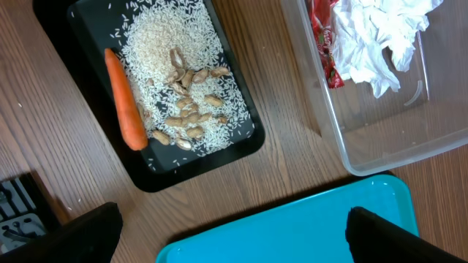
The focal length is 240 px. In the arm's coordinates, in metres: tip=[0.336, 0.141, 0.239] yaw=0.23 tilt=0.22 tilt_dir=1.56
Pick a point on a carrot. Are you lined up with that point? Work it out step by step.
Carrot: at (132, 128)
Where the gripper would land: (225, 115)
Error right in the image: about -0.121 m
Error up in the image: about -0.014 m
Image right, in the arm's axes = (cos(yaw), sin(yaw)) = (cos(0.23), sin(0.23)) = (0.974, 0.228)
Image up, in the arm's axes = (-sin(yaw), cos(yaw)) = (-0.228, 0.974)
Move = error right * image right + error up * image up = -0.121 * (0.974, 0.228) + (-0.014) * (-0.228, 0.974) = (-0.115, -0.041) m
New position = tip + move = (0.336, 0.141) + (-0.115, -0.041) = (0.221, 0.100) m
Length of the move = sqrt((-0.115)^2 + (-0.041)^2) = 0.122 m
Lined up (within 0.02 m)? 0.122 >= 0.02, so no
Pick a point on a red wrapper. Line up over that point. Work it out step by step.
Red wrapper: at (319, 25)
Where the gripper would land: (225, 115)
Error right in the image: about 0.108 m
Error up in the image: about 0.111 m
Image right, in the arm's axes = (cos(yaw), sin(yaw)) = (cos(0.23), sin(0.23)) = (0.974, 0.228)
Image up, in the arm's axes = (-sin(yaw), cos(yaw)) = (-0.228, 0.974)
Move = error right * image right + error up * image up = 0.108 * (0.974, 0.228) + 0.111 * (-0.228, 0.974) = (0.080, 0.133) m
New position = tip + move = (0.336, 0.141) + (0.080, 0.133) = (0.416, 0.274) m
Length of the move = sqrt(0.080^2 + 0.133^2) = 0.155 m
Lined up already (within 0.02 m)? 0.155 >= 0.02, so no
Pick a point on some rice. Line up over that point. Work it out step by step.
Rice: at (171, 25)
Where the gripper would land: (225, 115)
Error right in the image: about -0.067 m
Error up in the image: about 0.115 m
Image right, in the arm's axes = (cos(yaw), sin(yaw)) = (cos(0.23), sin(0.23)) = (0.974, 0.228)
Image up, in the arm's axes = (-sin(yaw), cos(yaw)) = (-0.228, 0.974)
Move = error right * image right + error up * image up = -0.067 * (0.974, 0.228) + 0.115 * (-0.228, 0.974) = (-0.091, 0.097) m
New position = tip + move = (0.336, 0.141) + (-0.091, 0.097) = (0.245, 0.238) m
Length of the move = sqrt((-0.091)^2 + 0.097^2) = 0.133 m
Lined up already (within 0.02 m)? 0.133 >= 0.02, so no
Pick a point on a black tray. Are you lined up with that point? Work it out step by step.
Black tray: at (78, 50)
Where the gripper would land: (225, 115)
Error right in the image: about -0.187 m
Error up in the image: about 0.085 m
Image right, in the arm's axes = (cos(yaw), sin(yaw)) = (cos(0.23), sin(0.23)) = (0.974, 0.228)
Image up, in the arm's axes = (-sin(yaw), cos(yaw)) = (-0.228, 0.974)
Move = error right * image right + error up * image up = -0.187 * (0.974, 0.228) + 0.085 * (-0.228, 0.974) = (-0.202, 0.040) m
New position = tip + move = (0.336, 0.141) + (-0.202, 0.040) = (0.134, 0.181) m
Length of the move = sqrt((-0.202)^2 + 0.040^2) = 0.206 m
Lined up (within 0.02 m)? 0.206 >= 0.02, so no
